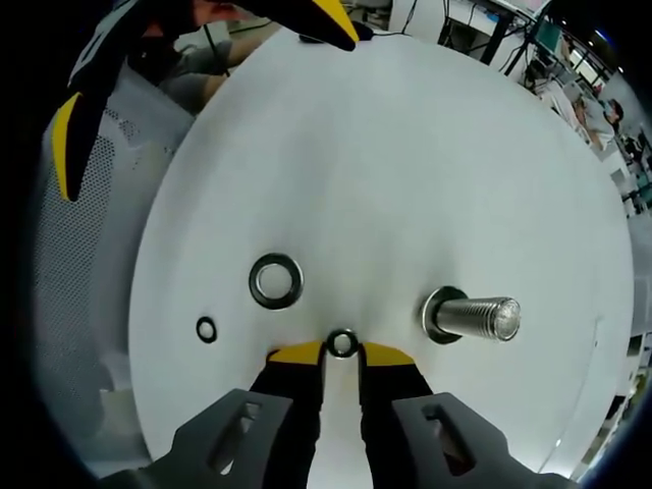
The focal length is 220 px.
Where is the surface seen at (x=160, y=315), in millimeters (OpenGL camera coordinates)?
(-136, -52, -123)

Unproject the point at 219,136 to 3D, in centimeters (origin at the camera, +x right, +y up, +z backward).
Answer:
(-10.5, 10.4, -15.8)

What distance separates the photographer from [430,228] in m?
0.136

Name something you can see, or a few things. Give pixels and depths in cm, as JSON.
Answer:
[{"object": "small washer", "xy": [342, 343], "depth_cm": 12.1}]

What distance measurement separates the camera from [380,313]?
12.5cm

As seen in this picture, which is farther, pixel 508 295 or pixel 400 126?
pixel 400 126

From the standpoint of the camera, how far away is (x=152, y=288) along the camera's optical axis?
5.03 inches

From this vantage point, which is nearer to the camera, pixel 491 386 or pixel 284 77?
pixel 491 386

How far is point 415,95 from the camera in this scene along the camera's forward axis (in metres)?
0.169

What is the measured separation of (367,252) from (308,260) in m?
0.037

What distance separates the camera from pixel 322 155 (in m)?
0.150

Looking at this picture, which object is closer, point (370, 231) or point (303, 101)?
point (370, 231)

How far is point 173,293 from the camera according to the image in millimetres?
127

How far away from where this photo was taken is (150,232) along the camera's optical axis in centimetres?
13.9

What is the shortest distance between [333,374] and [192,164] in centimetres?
20.1

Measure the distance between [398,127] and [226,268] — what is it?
6.83 inches

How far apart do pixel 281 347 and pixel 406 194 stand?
0.131 m

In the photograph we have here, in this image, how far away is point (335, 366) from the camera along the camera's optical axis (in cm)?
11.7
